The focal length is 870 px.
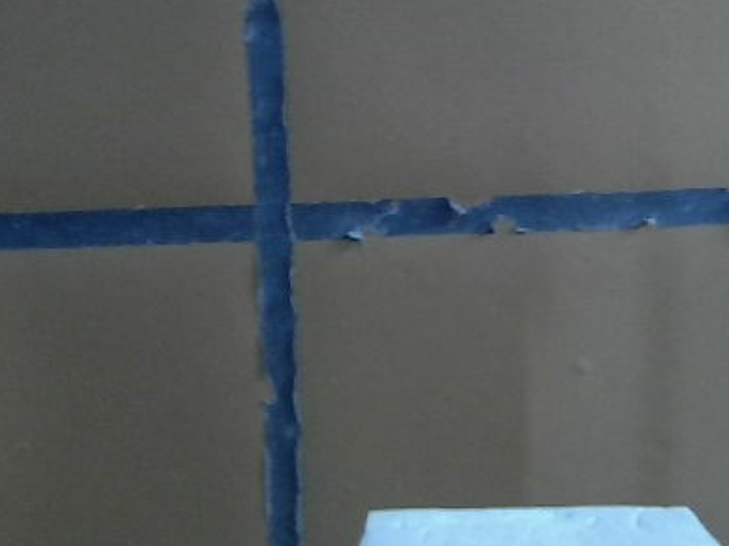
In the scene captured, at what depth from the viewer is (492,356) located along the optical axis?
23.0 centimetres

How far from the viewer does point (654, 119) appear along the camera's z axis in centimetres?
22.0

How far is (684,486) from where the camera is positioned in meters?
0.226

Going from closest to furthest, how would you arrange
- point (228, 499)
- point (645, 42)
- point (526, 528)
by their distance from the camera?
point (526, 528) → point (645, 42) → point (228, 499)

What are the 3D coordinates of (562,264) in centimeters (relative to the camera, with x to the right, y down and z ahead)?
(5.2, -0.2, 22.6)

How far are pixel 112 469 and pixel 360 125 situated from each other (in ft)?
0.370

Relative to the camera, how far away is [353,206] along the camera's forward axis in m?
0.232

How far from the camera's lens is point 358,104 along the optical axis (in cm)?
23.0

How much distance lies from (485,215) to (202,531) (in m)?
0.112

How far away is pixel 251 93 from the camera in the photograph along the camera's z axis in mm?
233

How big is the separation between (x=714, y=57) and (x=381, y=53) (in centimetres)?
8.8

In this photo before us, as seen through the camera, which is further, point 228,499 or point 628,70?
point 228,499

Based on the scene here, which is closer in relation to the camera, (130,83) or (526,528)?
(526,528)

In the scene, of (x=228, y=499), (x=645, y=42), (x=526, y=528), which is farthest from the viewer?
(x=228, y=499)

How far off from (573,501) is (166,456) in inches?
4.26

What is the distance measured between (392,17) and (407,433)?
0.362 ft

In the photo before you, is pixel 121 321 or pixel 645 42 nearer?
pixel 645 42

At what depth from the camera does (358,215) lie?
23.2 centimetres

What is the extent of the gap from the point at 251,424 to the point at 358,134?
82mm

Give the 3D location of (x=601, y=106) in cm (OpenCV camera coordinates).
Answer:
(6.2, -4.4, 22.1)

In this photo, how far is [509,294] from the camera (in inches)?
8.98

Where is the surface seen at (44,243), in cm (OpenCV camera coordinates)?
(-8.5, -0.8, 24.3)

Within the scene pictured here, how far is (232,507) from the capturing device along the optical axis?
0.241 m
